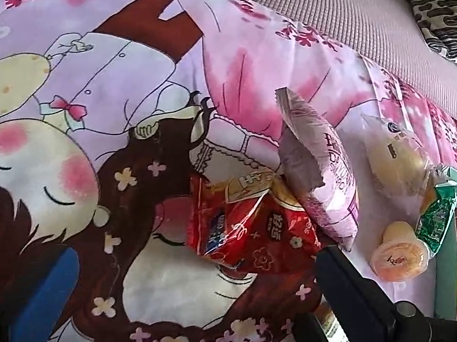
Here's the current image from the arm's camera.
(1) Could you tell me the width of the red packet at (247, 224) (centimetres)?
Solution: 6.1cm.
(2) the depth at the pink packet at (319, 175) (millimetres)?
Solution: 125mm.
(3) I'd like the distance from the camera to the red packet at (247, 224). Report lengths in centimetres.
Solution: 13.2cm.
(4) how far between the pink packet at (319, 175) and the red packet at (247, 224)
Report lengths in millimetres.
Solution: 40mm.
